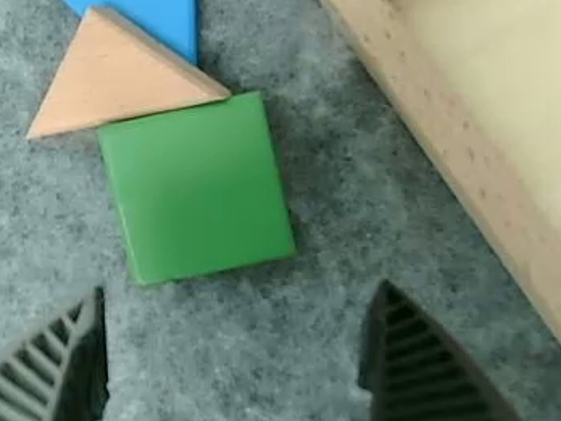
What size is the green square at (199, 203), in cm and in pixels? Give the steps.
True size ≈ 3.1 cm
Opposite edges: (178, 110), (214, 269)
Apparent size = √((214 - 178)² + (269 - 110)²) = 163 px
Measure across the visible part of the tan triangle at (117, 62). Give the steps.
True size ≈ 2.1 cm
Opposite edges: (106, 8), (129, 117)
Apparent size = √((129 - 106)² + (117 - 8)²) = 111 px
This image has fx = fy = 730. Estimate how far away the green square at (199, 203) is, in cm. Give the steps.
Depth = focal length × true size / apparent size = 730 × 3.1 / 163 = 13.9 cm
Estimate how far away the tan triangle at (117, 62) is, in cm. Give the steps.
Depth = focal length × true size / apparent size = 730 × 2.1 / 111 = 13.8 cm
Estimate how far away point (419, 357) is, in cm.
10.4
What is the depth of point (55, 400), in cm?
9.3
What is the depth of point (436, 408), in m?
0.094
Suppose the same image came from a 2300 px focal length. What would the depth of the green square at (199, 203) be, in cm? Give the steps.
Depth = focal length × true size / apparent size = 2300 × 3.1 / 163 = 43.7 cm
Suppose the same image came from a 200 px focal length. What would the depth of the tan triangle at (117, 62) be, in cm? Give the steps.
Depth = focal length × true size / apparent size = 200 × 2.1 / 111 = 3.8 cm
